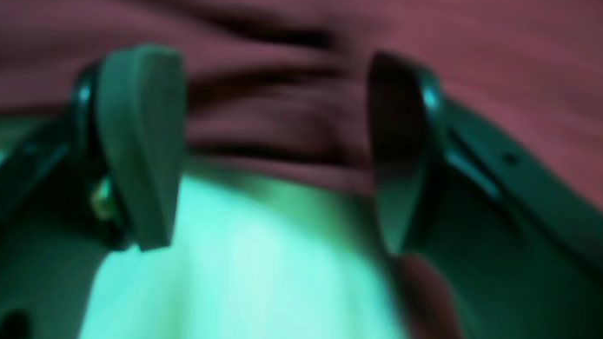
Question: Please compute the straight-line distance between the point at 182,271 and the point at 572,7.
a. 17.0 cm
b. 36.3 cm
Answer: a. 17.0 cm

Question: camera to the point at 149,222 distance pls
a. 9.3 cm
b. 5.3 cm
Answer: a. 9.3 cm

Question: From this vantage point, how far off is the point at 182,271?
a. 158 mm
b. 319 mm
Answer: a. 158 mm

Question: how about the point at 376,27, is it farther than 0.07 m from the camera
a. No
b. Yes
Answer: b. Yes

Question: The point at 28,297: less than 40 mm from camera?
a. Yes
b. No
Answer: b. No

